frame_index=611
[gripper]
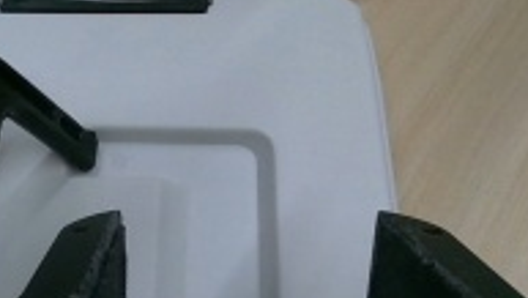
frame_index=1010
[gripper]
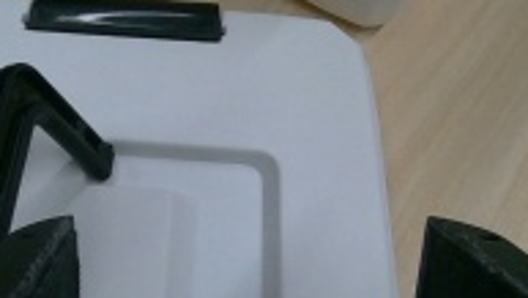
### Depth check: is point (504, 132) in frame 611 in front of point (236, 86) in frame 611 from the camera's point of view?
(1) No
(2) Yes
(1) No

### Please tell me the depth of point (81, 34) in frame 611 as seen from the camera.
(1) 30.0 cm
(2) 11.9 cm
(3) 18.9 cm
(3) 18.9 cm

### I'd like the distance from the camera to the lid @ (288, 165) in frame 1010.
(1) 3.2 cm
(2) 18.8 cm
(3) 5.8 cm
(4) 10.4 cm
(2) 18.8 cm

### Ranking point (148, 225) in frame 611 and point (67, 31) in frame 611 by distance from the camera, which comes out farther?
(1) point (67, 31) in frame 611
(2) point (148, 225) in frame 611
(1) point (67, 31) in frame 611

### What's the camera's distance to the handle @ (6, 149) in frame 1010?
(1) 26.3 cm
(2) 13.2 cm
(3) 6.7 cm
(2) 13.2 cm

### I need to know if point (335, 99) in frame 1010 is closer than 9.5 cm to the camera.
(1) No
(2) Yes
(1) No

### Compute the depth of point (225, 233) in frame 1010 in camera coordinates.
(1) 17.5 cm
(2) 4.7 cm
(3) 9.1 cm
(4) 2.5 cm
(1) 17.5 cm

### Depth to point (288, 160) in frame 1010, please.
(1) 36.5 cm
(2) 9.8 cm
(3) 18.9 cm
(3) 18.9 cm

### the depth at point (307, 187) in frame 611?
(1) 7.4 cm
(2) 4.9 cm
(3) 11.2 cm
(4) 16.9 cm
(4) 16.9 cm

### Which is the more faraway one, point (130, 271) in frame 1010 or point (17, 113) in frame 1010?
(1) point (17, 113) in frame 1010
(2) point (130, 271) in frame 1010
(2) point (130, 271) in frame 1010

